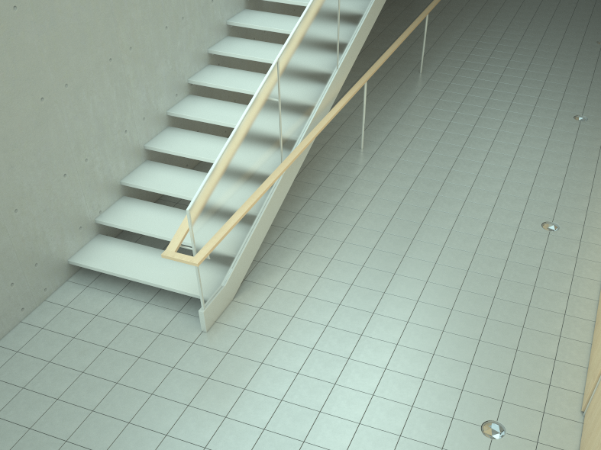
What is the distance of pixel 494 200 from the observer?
747 centimetres

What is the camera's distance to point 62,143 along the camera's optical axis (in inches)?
237

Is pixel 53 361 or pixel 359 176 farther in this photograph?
pixel 359 176

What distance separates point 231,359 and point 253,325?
0.47m

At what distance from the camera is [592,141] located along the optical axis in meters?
8.70

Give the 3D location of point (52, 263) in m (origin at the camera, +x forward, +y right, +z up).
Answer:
(6.05, -2.23, -0.36)

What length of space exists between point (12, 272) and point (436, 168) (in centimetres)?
484

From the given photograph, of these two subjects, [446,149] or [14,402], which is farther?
[446,149]

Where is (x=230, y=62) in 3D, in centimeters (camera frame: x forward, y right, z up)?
(856, -83, 186)

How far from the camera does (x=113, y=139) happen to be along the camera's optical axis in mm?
6654

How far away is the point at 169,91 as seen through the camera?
24.4 ft

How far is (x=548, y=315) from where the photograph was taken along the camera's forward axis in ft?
18.9

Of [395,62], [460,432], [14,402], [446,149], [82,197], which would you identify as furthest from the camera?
[395,62]

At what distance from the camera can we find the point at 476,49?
11.5 meters

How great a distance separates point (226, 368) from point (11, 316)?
6.36 ft

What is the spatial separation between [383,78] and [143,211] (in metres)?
5.12

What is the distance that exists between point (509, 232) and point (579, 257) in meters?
0.76

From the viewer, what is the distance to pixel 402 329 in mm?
5610

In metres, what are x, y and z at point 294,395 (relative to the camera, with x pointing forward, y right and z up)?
(4.95, -0.06, -1.31)

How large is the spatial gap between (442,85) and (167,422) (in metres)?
7.18

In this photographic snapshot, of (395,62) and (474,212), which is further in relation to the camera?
(395,62)

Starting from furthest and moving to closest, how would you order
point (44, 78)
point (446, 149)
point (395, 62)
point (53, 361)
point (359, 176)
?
point (395, 62) → point (446, 149) → point (359, 176) → point (44, 78) → point (53, 361)

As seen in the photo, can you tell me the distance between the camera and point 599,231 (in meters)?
6.92
